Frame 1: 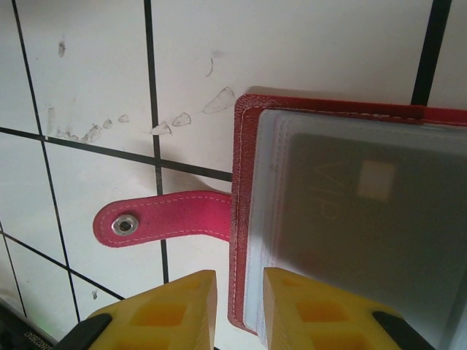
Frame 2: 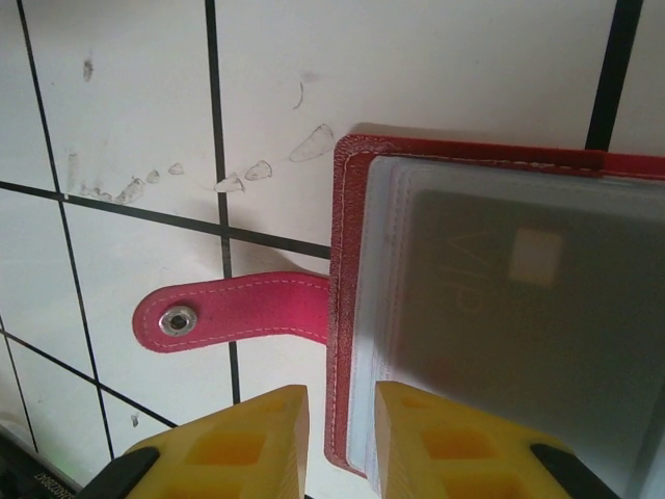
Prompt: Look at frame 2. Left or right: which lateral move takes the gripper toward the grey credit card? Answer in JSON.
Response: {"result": "right"}

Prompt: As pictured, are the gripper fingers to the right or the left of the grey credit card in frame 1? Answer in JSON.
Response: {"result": "left"}

